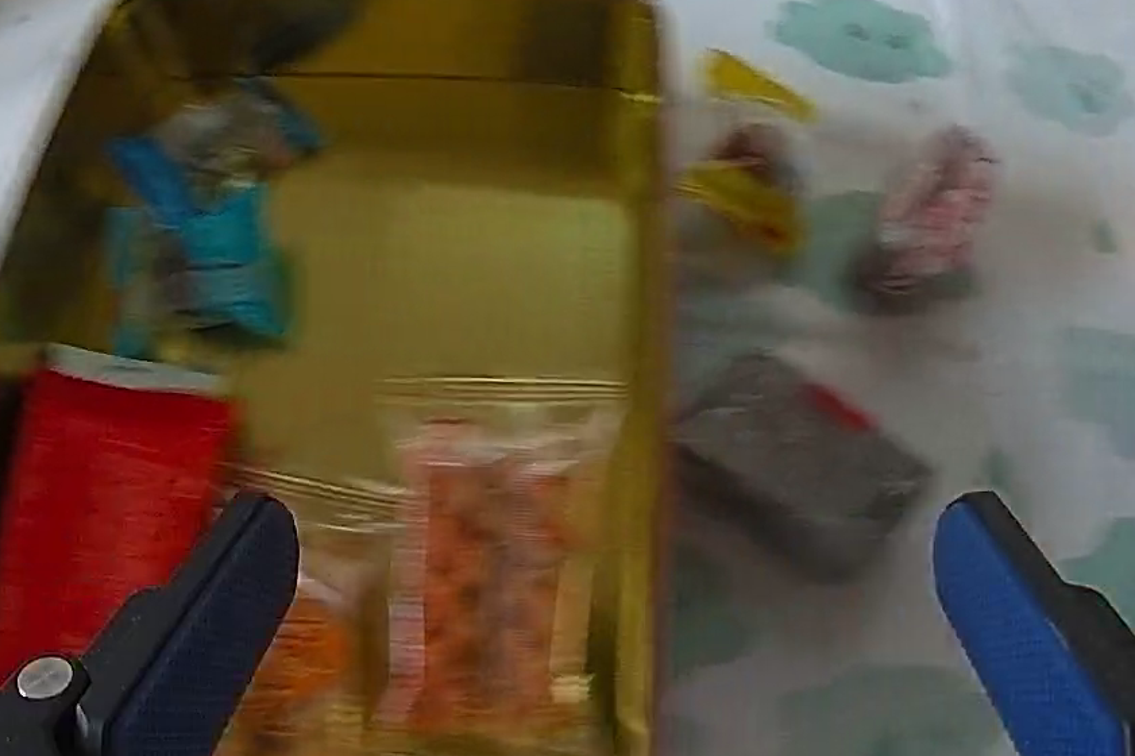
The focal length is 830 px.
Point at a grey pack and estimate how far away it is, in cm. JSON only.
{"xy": [799, 461], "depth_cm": 19.4}
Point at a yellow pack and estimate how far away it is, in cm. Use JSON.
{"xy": [745, 177], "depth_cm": 23.5}
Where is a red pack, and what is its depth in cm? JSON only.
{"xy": [111, 501], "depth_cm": 17.0}
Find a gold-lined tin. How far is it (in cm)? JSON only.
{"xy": [489, 110], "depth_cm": 26.6}
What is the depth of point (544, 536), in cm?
18.6
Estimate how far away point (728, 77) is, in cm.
25.6
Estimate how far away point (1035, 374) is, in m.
0.237
